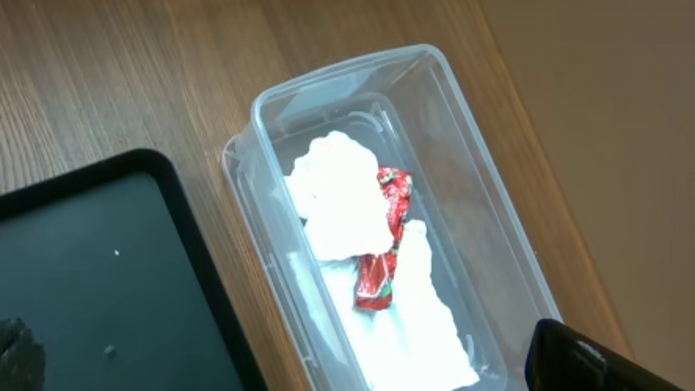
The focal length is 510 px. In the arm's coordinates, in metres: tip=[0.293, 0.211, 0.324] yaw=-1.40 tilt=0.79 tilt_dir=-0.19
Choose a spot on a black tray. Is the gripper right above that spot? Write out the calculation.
Black tray: pixel (76, 256)
Where the gripper would land: (139, 313)
Error right in the picture: about -0.052 m
Error up in the picture: about 0.042 m
Picture right, in the arm's axes = (cos(yaw), sin(yaw)) = (cos(-1.40), sin(-1.40)) = (0.170, -0.985)
Picture up, in the arm's axes = (-sin(yaw), cos(yaw)) = (0.985, 0.170)
Move = error right * picture right + error up * picture up = -0.052 * (0.170, -0.985) + 0.042 * (0.985, 0.170) = (0.033, 0.058) m
New position = tip + move = (0.293, 0.211) + (0.033, 0.058) = (0.326, 0.269) m
Distance to move = sqrt(0.033^2 + 0.058^2) = 0.067 m
Lined up (within 0.02 m)? 0.067 >= 0.02, so no
